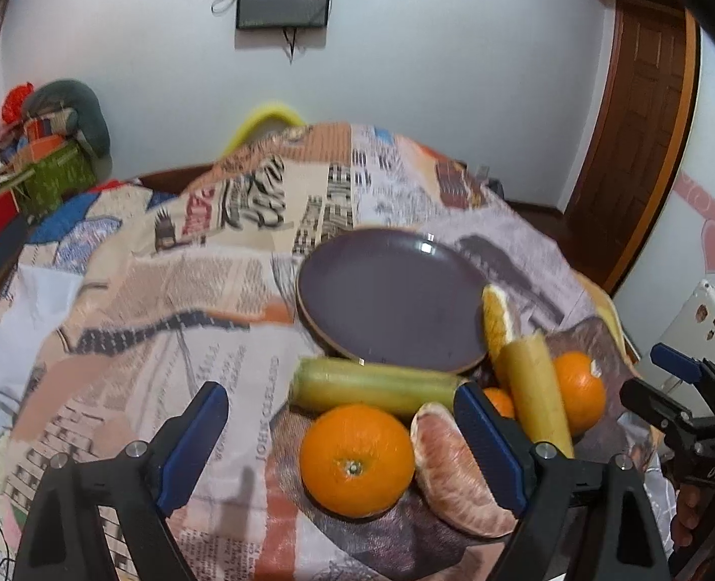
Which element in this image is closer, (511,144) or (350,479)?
(350,479)

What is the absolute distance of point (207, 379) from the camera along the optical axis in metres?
0.19

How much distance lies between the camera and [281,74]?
3.761ft

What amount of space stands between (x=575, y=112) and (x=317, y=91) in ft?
5.76

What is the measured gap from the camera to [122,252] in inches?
12.01

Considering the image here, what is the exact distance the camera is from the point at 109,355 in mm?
207

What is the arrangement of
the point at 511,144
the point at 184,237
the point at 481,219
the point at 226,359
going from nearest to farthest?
1. the point at 226,359
2. the point at 184,237
3. the point at 481,219
4. the point at 511,144

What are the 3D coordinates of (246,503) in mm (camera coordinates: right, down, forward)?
(-61, 120, 135)

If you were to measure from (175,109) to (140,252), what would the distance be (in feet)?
4.21

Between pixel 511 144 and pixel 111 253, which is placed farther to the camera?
pixel 511 144

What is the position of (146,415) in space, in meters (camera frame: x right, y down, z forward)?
(-0.143, 0.084, 0.162)

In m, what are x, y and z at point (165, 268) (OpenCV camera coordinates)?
(-0.204, -0.026, 0.286)

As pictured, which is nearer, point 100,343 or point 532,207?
point 100,343

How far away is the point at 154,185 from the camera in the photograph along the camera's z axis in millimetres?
781

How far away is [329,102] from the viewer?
1304 mm

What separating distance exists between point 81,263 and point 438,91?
1.68m

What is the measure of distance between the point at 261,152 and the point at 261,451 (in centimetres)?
61.5

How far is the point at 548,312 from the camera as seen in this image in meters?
0.31

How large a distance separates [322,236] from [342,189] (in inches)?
8.08

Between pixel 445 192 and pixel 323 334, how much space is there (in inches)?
16.70

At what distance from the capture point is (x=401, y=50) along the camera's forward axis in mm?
1166

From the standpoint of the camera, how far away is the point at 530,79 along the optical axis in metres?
1.32

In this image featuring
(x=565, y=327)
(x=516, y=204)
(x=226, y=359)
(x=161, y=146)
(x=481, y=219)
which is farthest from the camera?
(x=516, y=204)
